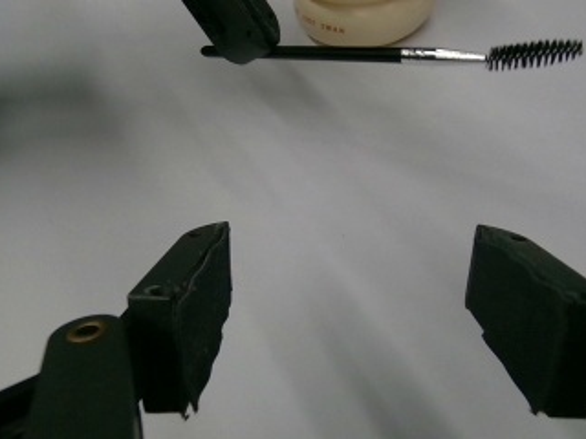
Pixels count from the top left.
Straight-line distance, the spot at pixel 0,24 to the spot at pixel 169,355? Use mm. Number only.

485

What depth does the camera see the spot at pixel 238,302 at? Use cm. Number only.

18.8

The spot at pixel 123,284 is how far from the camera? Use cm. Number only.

20.5

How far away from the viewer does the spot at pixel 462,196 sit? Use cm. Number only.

20.1

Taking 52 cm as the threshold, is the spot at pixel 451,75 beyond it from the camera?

no

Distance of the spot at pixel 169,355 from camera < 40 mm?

no

